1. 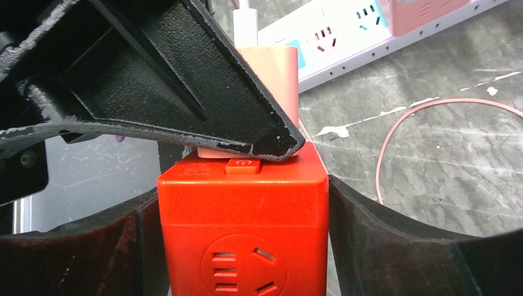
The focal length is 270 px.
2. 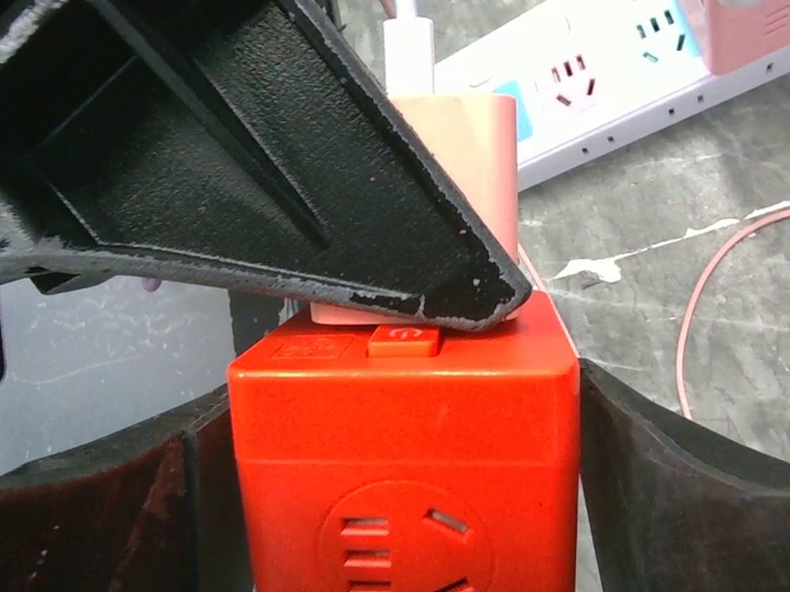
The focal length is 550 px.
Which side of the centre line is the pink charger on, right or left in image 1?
Right
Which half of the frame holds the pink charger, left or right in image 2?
Right
